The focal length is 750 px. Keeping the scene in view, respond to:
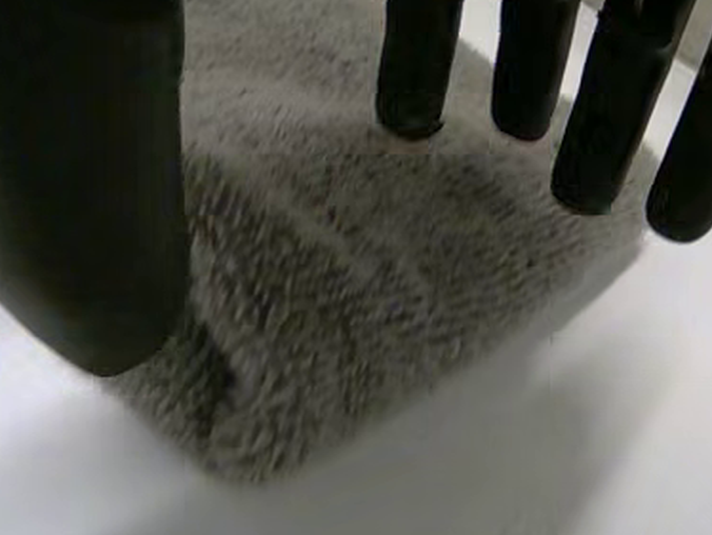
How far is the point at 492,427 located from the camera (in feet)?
0.548

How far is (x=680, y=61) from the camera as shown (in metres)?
0.621

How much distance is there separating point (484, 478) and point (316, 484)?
0.122 ft

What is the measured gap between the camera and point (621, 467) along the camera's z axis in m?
0.172

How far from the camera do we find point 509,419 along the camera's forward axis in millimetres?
171

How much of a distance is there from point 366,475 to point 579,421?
0.208ft

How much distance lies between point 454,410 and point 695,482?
6.6cm

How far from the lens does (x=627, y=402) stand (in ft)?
0.630

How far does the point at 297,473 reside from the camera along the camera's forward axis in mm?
140

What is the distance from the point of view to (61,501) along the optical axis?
124 millimetres

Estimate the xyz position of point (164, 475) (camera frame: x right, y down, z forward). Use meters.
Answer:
(-0.033, 0.037, 0.133)

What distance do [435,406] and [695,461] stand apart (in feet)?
0.241

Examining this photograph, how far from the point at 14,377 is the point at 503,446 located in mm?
99

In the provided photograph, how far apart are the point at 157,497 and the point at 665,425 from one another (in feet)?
0.427

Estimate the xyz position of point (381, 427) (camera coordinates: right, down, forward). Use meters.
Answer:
(0.006, 0.033, 0.155)

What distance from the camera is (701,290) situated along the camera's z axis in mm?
262

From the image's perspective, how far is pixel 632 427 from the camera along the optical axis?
0.185 m

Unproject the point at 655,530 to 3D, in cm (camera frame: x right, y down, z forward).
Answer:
(6.7, 5.8, 15.9)
